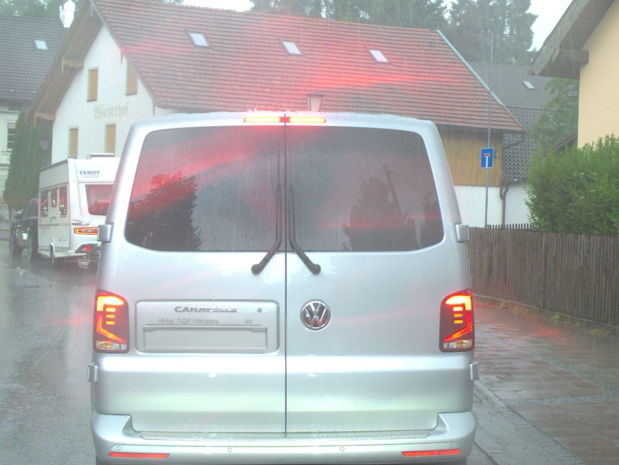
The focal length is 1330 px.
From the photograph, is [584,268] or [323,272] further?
[584,268]

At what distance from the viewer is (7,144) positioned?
2761 inches

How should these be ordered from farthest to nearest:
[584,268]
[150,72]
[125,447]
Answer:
[150,72] → [584,268] → [125,447]

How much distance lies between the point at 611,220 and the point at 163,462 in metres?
10.8

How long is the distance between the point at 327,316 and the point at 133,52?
45856 mm

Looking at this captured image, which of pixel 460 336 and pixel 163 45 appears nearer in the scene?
pixel 460 336

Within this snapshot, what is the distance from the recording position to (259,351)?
595 cm

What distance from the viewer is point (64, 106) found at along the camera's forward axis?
56.3 meters

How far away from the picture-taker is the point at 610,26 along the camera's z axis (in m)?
22.3

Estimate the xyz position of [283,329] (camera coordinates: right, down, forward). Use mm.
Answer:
(-113, 425, 5874)

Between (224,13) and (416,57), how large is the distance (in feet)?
26.6

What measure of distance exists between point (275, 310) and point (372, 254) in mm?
507

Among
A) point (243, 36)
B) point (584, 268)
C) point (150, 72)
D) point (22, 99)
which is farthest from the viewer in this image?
point (22, 99)

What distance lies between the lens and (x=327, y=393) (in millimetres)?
5940

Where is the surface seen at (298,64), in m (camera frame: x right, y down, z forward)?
(-0.44, -6.37, 50.64)

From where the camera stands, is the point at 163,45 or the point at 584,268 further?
the point at 163,45

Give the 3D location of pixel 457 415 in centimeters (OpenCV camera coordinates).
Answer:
(67, 82, 596)

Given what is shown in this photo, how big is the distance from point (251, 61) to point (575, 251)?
34.5 m

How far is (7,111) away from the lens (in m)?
70.0

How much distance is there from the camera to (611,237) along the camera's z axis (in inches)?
611

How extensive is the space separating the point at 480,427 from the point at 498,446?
0.11 m

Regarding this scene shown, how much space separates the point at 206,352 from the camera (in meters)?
5.96

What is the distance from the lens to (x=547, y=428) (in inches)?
231
